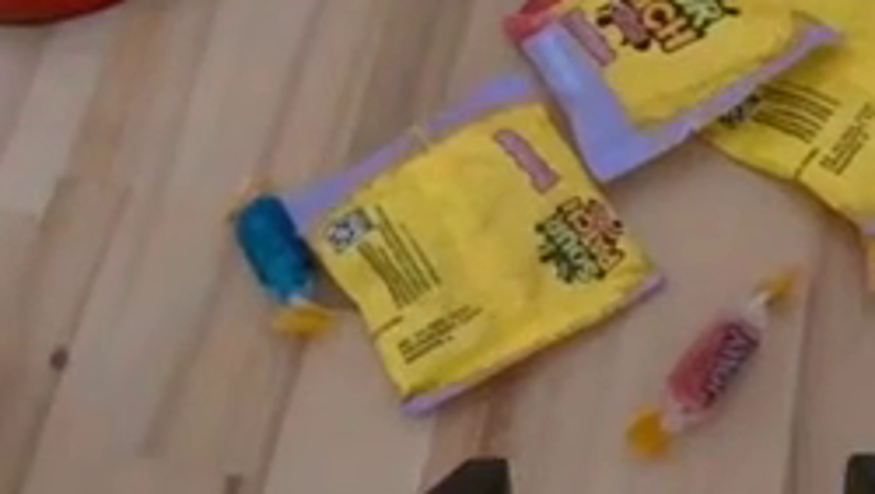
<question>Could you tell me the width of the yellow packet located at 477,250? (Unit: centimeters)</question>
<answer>7.2 cm</answer>
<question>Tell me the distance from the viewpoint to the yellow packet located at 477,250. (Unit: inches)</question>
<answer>12.2 in</answer>
